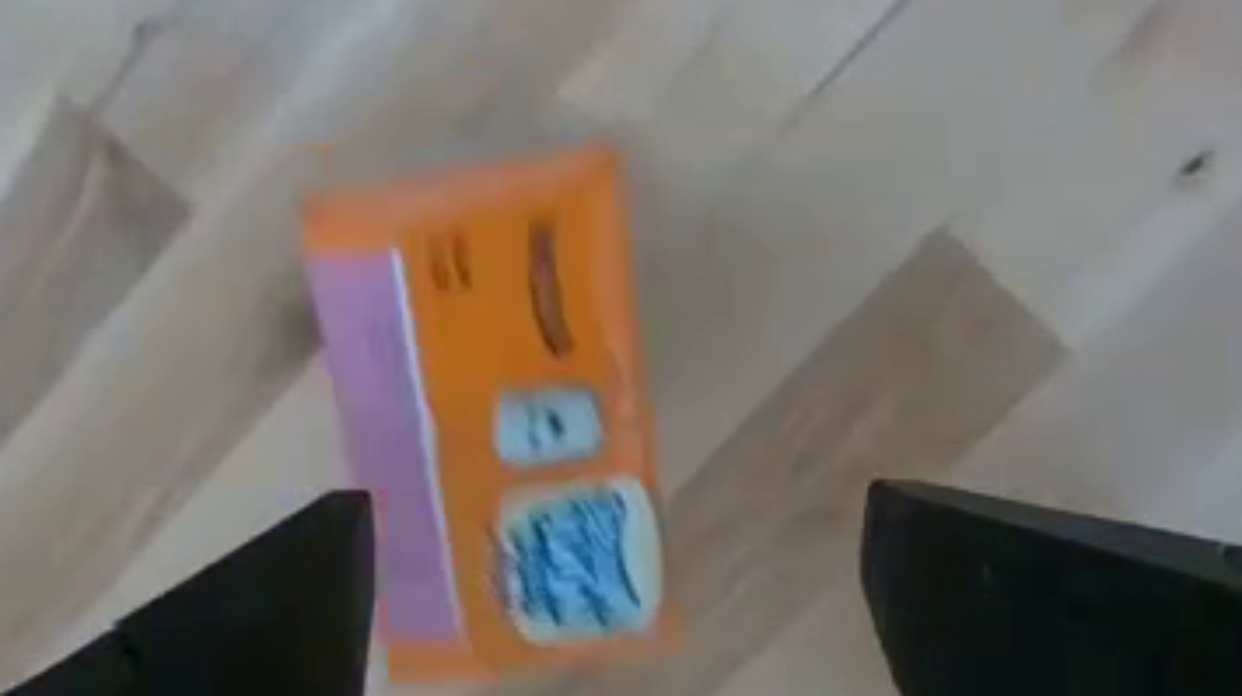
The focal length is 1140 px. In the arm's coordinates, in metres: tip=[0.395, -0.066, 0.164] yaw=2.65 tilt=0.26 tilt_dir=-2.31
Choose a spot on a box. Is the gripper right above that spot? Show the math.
Box: pixel (474, 260)
Spot straight below the gripper: (567, 454)
Gap right in the image ≈ -0.013 m
Gap up in the image ≈ 0.026 m
Image right, in the arm's axes = (cos(yaw), sin(yaw)) = (cos(2.65), sin(2.65)) = (-0.882, 0.472)
Image up, in the arm's axes = (-sin(yaw), cos(yaw)) = (-0.472, -0.882)
Move = gap right × image right + gap up × image up = -0.013 × (-0.882, 0.472) + 0.026 × (-0.472, -0.882) = (-0.001, -0.029) m
Target = tip + move = (0.395, -0.066) + (-0.001, -0.029) = (0.394, -0.095) m
Distance to move = √((-0.001)² + (-0.029)²) = 0.029 m
Lined up (within 0.02 m)? 0.029 ≥ 0.02, so no
